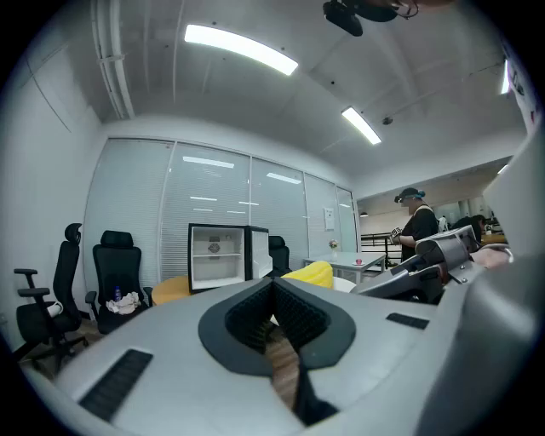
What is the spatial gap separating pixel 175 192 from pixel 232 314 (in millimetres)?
1605

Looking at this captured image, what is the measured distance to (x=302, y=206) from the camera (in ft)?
7.172

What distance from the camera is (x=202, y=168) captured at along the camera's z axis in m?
1.416

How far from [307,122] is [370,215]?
13.321 ft

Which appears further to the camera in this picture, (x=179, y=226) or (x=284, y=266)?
(x=284, y=266)

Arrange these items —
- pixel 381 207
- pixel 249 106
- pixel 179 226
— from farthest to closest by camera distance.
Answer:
pixel 381 207, pixel 249 106, pixel 179 226

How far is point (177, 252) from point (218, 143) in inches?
58.01

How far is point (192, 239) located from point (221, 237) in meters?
0.312

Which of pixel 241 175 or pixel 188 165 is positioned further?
pixel 241 175

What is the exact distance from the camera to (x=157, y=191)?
111.6cm

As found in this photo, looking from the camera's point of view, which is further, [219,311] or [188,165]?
[188,165]

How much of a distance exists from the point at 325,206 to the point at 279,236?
4.578 ft

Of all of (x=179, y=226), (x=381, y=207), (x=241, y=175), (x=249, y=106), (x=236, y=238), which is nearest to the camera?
(x=236, y=238)

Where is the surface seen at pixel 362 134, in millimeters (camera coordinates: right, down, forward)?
(2013, -1850, 2244)

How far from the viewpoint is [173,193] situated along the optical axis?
120.4cm

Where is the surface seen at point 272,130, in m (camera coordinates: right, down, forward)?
(-0.013, -1.588, 2.120)

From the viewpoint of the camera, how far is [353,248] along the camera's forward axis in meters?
3.041

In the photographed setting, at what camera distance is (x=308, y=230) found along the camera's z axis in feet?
7.133

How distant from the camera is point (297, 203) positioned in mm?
2139

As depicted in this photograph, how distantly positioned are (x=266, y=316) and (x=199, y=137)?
200.9 centimetres

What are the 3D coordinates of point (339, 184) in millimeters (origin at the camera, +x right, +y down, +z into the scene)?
(1710, -820, 3029)

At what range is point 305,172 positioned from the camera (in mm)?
2361

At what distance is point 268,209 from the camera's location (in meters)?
1.822
